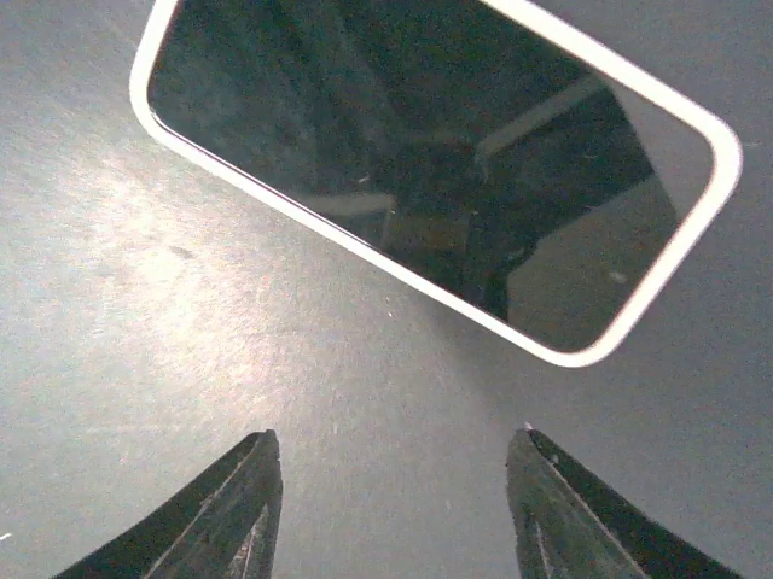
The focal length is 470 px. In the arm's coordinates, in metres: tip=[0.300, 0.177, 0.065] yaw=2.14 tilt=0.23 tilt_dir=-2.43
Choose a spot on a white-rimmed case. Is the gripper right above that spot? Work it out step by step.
White-rimmed case: pixel (434, 169)
Going straight down, the gripper lands at: (400, 357)
Error right in the image ≈ 0.009 m
Error up in the image ≈ 0.057 m
Image right, in the arm's axes = (cos(yaw), sin(yaw)) = (cos(2.14), sin(2.14)) = (-0.539, 0.842)
Image up, in the arm's axes = (-sin(yaw), cos(yaw)) = (-0.842, -0.539)
Move = error right · image right + error up · image up = 0.009 · (-0.539, 0.842) + 0.057 · (-0.842, -0.539) = (-0.053, -0.023) m
Target = tip + move = (0.300, 0.177) + (-0.053, -0.023) = (0.247, 0.154) m
Distance to move = √((-0.053)² + (-0.023)²) = 0.058 m
Lined up (within 0.02 m)? 0.058 ≥ 0.02, so no
